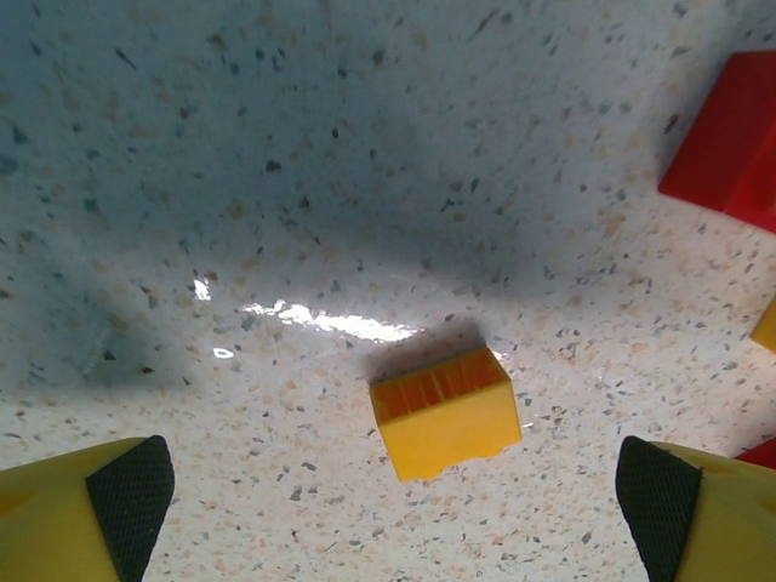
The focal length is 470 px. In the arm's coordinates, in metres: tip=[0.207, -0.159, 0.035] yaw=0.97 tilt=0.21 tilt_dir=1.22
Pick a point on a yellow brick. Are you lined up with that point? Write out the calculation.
Yellow brick: at (449, 412)
Going straight down, the gripper lands at: (378, 407)
Gap right in the picture ≈ 0.016 m
Gap up in the picture ≈ -0.001 m
Picture right, in the arm's axes = (cos(yaw), sin(yaw)) = (cos(0.97), sin(0.97)) = (0.565, 0.825)
Picture up, in the arm's axes = (-sin(yaw), cos(yaw)) = (-0.825, 0.565)
Move = gap right · picture right + gap up · picture up = 0.016 · (0.565, 0.825) + (-0.001) · (-0.825, 0.565) = (0.010, 0.013) m
New position = tip + move = (0.207, -0.159) + (0.010, 0.013) = (0.217, -0.146) m
Distance to move = √(0.010² + 0.013²) = 0.016 m
Lined up (within 0.02 m)? 0.016 < 0.02, so yes
